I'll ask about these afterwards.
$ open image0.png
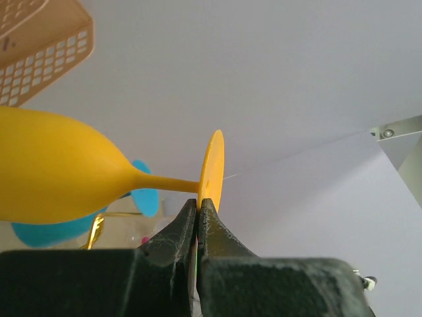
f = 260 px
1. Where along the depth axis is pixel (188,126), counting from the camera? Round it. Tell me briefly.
About 75 centimetres from the camera.
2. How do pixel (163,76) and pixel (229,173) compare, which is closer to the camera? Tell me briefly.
Closer: pixel (163,76)
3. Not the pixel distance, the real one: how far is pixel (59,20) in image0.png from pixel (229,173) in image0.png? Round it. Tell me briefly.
83 centimetres
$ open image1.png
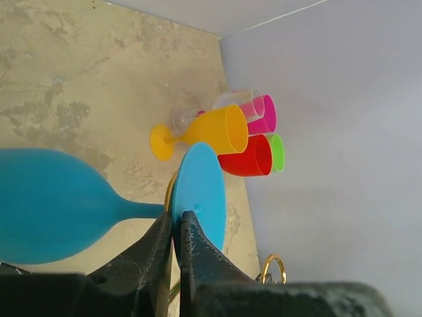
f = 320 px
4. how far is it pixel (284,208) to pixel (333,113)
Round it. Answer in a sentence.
That's roughly 30 centimetres.
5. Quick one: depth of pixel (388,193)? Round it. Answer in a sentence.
I'd estimate 80 centimetres.
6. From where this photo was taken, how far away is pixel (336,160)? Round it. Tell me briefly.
Around 85 centimetres.
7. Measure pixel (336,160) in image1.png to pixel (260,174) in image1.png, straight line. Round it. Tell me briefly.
Best guess: 31 centimetres.
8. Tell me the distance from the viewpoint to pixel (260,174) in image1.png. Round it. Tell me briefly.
63 centimetres or so.
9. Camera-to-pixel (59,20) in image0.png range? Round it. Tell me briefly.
Depth: 40 centimetres.
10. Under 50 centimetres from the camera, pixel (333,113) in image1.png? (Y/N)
N
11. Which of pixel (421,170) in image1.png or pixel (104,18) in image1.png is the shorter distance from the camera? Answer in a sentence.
The closer one is pixel (104,18) in image1.png.
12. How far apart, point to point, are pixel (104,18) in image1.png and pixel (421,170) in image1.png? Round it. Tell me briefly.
Straight line: 75 centimetres.
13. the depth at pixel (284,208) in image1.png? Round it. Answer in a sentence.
The camera is 93 centimetres from pixel (284,208) in image1.png.
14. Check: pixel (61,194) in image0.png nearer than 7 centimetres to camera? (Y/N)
N
